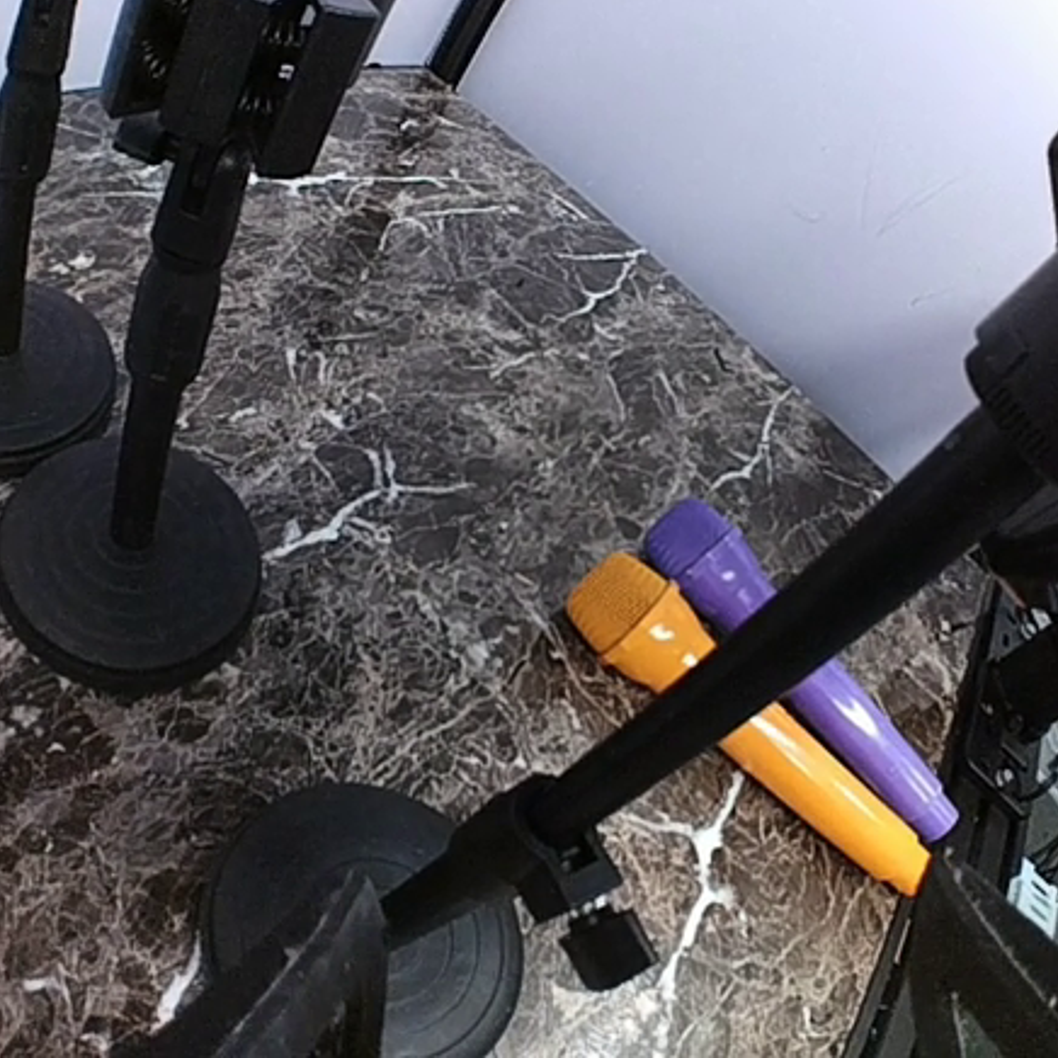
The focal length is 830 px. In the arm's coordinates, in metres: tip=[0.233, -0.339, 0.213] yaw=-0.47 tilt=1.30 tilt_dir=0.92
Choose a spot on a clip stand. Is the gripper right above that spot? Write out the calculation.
Clip stand: pixel (6, 372)
Where the gripper would land: (311, 1052)
Error right in the picture ≈ -0.197 m
Error up in the picture ≈ 0.202 m
Picture right, in the arm's axes = (cos(yaw), sin(yaw)) = (cos(-0.47), sin(-0.47)) = (0.892, -0.453)
Picture up, in the arm's axes = (-sin(yaw), cos(yaw)) = (0.453, 0.892)
Move = error right · picture right + error up · picture up = -0.197 · (0.892, -0.453) + 0.202 · (0.453, 0.892) = (-0.084, 0.269) m
Target = tip + move = (0.233, -0.339) + (-0.084, 0.269) = (0.149, -0.070) m
Distance to move = √((-0.084)² + 0.269²) = 0.282 m
Lined up (within 0.02 m)? 0.282 ≥ 0.02, so no
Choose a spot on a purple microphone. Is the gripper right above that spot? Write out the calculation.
Purple microphone: pixel (695, 547)
Where the gripper would land: (311, 1052)
Error right in the picture ≈ 0.130 m
Error up in the picture ≈ 0.251 m
Picture right, in the arm's axes = (cos(yaw), sin(yaw)) = (cos(-0.47), sin(-0.47)) = (0.892, -0.453)
Picture up, in the arm's axes = (-sin(yaw), cos(yaw)) = (0.453, 0.892)
Move = error right · picture right + error up · picture up = 0.130 · (0.892, -0.453) + 0.251 · (0.453, 0.892) = (0.230, 0.165) m
Target = tip + move = (0.233, -0.339) + (0.230, 0.165) = (0.463, -0.174) m
Distance to move = √(0.230² + 0.165²) = 0.283 m
Lined up (within 0.02 m)? 0.283 ≥ 0.02, so no
